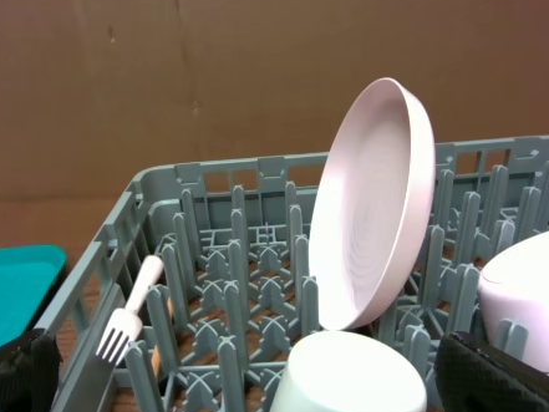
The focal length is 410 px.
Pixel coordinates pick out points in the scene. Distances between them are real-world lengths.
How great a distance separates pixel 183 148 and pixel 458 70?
40.1 cm

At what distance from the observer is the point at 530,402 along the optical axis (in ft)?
0.23

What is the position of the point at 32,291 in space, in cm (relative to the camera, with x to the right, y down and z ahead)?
(-26.1, 9.3, 41.7)

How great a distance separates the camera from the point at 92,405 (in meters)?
0.26

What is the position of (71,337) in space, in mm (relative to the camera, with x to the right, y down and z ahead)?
(-182, 119, 349)

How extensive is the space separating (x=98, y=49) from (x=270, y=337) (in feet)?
1.53

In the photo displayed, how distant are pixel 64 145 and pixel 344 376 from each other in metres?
0.60

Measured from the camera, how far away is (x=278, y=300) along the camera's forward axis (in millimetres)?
364

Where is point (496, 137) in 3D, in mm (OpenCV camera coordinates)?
(316, -98, 598)

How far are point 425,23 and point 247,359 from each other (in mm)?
473

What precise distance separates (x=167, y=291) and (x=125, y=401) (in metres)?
0.10

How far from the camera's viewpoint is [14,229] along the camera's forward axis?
55.8 centimetres

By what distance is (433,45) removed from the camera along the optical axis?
543 millimetres

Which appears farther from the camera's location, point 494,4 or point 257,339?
point 494,4

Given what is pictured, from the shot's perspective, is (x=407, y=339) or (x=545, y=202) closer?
(x=407, y=339)

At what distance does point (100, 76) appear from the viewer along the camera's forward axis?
1.853 feet

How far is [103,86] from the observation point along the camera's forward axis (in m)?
0.57

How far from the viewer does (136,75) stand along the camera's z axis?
0.56 m

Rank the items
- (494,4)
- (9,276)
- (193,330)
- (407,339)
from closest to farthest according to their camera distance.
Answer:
(407,339)
(193,330)
(9,276)
(494,4)

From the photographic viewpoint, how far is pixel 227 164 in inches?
17.76

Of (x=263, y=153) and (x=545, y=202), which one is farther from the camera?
(x=263, y=153)

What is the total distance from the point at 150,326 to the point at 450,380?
268 millimetres

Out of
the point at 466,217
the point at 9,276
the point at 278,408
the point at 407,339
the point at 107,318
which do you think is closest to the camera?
the point at 278,408
